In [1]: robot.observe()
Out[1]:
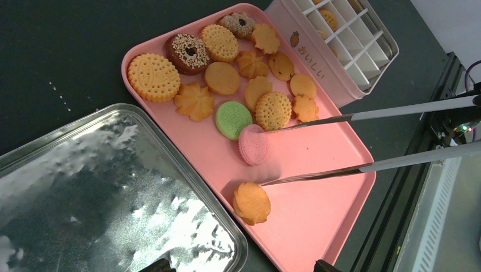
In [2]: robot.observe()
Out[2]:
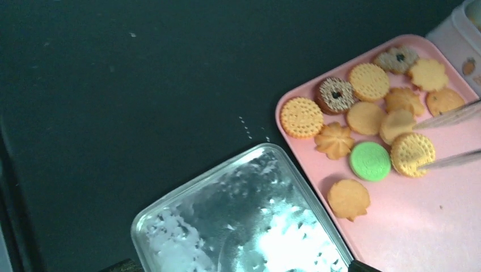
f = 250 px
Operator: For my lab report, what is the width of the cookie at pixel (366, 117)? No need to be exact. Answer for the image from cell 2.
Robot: My estimate is 0.04 m.
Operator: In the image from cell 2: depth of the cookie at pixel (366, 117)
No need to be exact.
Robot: About 0.28 m from the camera.
